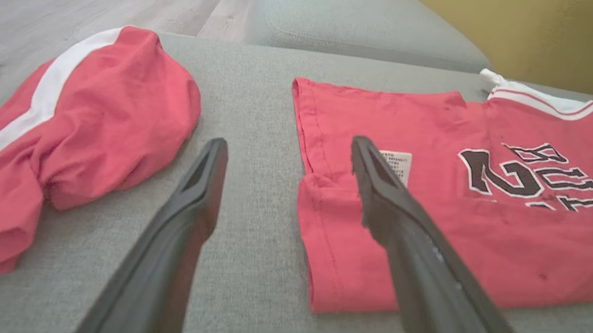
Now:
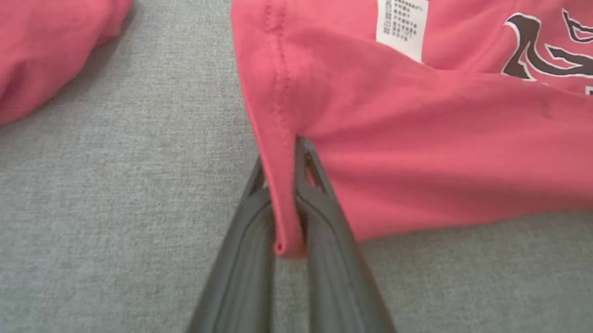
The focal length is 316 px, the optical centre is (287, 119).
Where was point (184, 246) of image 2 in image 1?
[227, 274]
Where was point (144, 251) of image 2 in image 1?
[203, 275]
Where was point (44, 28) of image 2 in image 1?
[157, 136]
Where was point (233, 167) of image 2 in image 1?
[259, 228]
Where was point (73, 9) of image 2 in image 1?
[171, 125]
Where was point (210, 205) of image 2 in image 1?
[243, 251]
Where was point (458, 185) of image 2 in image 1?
hidden
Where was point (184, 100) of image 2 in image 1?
[229, 183]
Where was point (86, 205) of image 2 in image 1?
hidden
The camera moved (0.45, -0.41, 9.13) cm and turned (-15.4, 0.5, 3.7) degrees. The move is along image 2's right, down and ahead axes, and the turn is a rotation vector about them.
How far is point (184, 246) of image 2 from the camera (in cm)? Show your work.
Match in image 1: (227, 274)
Lens distortion: small
Corrected for the turn = (227, 274) rotated by (15.4, -0.5, -3.7) degrees = (236, 182)
Disparity in y = 182 − 246 = -64 px
Pixels from centre = 182 − 119 = 63 px
Depth = (focal length × move down − pixels from centre × move ahead) / disparity = (316 × (-0.41) − 63 × 9.13) / (-64) = (-129.56 − 575.19) / (-64) = -704.75 / (-64) = 11.0 cm
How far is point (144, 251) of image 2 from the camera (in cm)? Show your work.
Match in image 1: (203, 275)
Lens distortion: small
Corrected for the turn = (203, 275) rotated by (15.4, -0.5, -3.7) degrees = (214, 185)
Disparity in x = 214 − 144 = 70 px
Pixels from centre = 214 − 287 = -73 px
Depth = (focal length × move right − pixels from centre × move ahead) / disparity = (316 × 0.45 − (-73) × 9.13) / 70 = (142.2 − (-666.49)) / 70 = 808.69 / 70 = 11.6 cm
